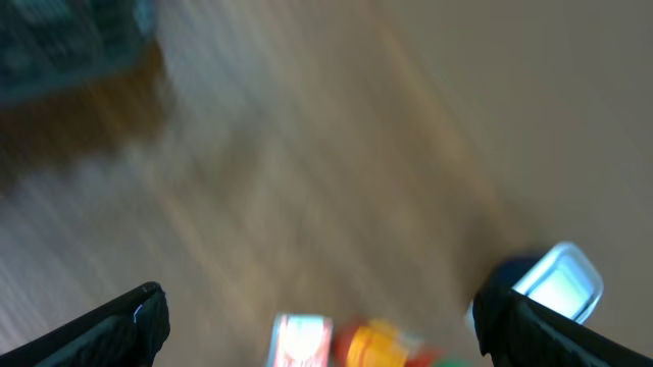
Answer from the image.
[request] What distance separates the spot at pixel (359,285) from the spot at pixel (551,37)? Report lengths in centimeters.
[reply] I get 33.7 centimeters.
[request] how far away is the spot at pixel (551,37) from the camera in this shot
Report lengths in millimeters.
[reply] Its depth is about 343 millimeters.
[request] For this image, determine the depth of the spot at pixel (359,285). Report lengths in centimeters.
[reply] Somewhere near 37.9 centimeters.
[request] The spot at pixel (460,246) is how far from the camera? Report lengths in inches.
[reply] The camera is 17.7 inches from the spot at pixel (460,246).
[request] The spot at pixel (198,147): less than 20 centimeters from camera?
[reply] no
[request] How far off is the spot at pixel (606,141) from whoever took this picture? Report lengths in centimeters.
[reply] That's 35.4 centimeters.
